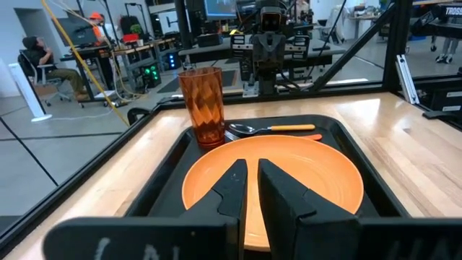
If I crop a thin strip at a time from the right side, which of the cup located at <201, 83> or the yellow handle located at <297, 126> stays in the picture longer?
The cup.
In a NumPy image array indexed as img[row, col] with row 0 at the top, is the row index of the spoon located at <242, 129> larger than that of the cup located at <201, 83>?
Yes.
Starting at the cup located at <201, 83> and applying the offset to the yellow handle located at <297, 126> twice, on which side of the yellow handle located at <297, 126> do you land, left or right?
Right.
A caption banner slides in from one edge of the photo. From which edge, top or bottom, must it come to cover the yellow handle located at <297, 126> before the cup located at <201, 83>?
Bottom.
